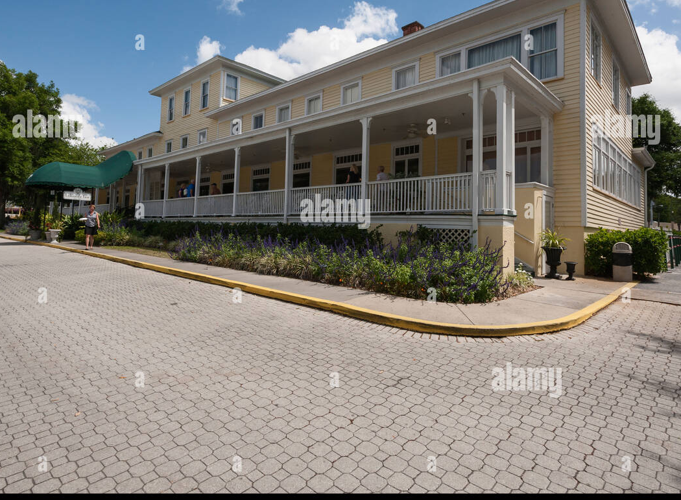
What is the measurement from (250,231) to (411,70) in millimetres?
9365

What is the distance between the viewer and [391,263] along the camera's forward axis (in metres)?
8.56

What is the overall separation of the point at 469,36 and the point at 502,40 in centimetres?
117

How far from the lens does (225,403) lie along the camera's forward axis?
10.8ft

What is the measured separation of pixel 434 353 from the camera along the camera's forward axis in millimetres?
4748

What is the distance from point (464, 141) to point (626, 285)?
6922mm

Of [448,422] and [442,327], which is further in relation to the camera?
[442,327]

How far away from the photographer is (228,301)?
7437mm

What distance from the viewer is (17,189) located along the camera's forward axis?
32.6 metres

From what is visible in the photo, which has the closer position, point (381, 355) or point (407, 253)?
point (381, 355)

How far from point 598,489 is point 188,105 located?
29337 mm

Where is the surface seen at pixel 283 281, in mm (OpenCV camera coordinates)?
(-1365, 757, 9046)

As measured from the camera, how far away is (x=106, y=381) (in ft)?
12.2

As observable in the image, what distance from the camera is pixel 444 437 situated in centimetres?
282

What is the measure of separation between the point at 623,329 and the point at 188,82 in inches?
1115

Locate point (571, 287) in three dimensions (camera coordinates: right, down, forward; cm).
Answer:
(575, 93, 954)

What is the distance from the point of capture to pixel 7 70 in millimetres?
32229

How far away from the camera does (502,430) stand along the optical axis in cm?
294

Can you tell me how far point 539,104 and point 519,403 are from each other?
1065 cm

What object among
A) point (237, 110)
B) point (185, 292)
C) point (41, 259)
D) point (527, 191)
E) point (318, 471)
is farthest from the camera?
point (237, 110)

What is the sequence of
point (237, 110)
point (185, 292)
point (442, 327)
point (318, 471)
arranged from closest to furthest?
point (318, 471), point (442, 327), point (185, 292), point (237, 110)

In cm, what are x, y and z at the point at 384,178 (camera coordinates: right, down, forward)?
(144, -234, 1234)

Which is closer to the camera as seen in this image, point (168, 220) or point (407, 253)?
point (407, 253)
